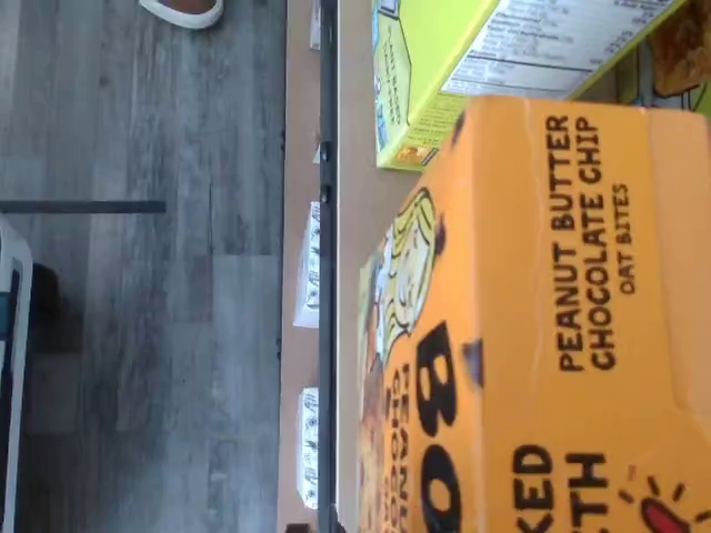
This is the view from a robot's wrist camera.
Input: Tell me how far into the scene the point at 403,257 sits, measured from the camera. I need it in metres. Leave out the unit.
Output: 0.173
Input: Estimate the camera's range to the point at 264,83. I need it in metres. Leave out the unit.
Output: 1.053
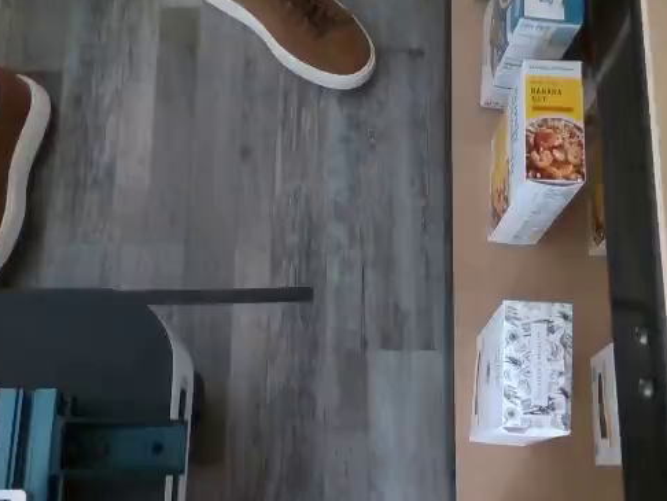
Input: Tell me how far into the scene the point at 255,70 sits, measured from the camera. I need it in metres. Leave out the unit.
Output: 1.050
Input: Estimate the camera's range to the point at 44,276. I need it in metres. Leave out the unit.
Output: 1.000
